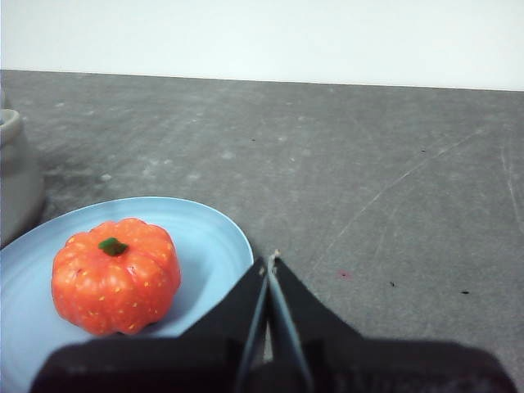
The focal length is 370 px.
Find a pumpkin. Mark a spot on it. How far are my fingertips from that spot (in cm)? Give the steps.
Where the fingertips would meet: at (268, 266), depth ≈ 13.4 cm
Pumpkin: at (115, 282), depth ≈ 22.1 cm
Forward = object depth − fingertip depth = 22.1 − 13.4 = 8.7 cm
Right of the fingertips ≈ -9.1 cm
Down from the fingertips ≈ 2.6 cm
Distance = √(forward² + right² + down²) = √(8.7² + (-9.1)² + 2.6²) = 12.9 cm
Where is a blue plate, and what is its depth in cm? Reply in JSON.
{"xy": [214, 250], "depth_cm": 31.5}
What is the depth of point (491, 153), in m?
0.461
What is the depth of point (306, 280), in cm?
29.1
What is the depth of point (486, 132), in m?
0.515
